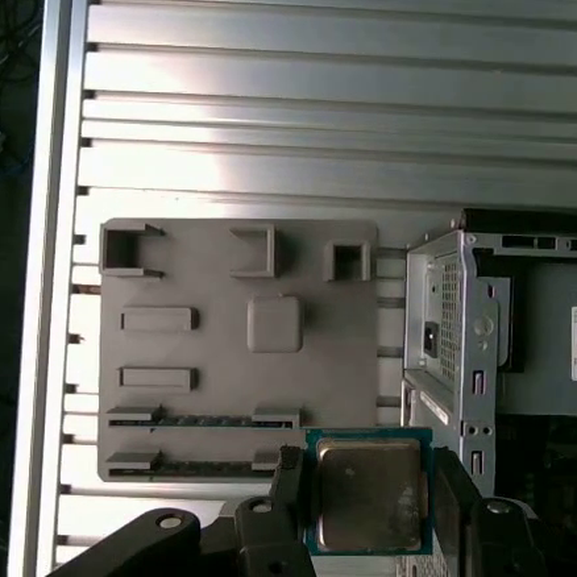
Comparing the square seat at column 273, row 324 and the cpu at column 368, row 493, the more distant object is the square seat.
